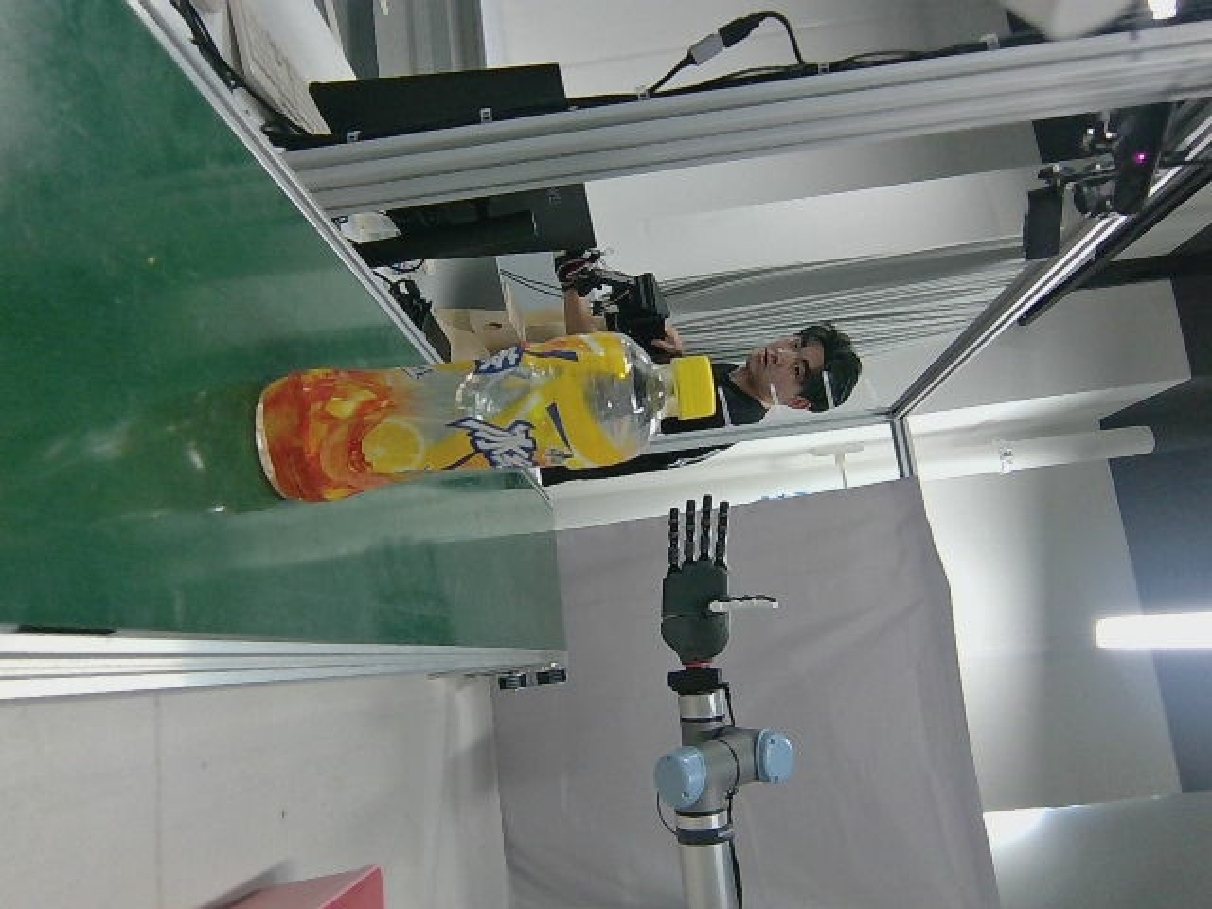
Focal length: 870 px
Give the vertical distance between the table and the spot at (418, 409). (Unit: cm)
Roughly 7.7 centimetres.

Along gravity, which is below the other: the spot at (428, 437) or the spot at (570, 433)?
The spot at (428, 437).

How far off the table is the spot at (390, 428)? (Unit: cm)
Roughly 6.3 centimetres.

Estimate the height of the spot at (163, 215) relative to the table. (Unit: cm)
Roughly 0.0 centimetres.

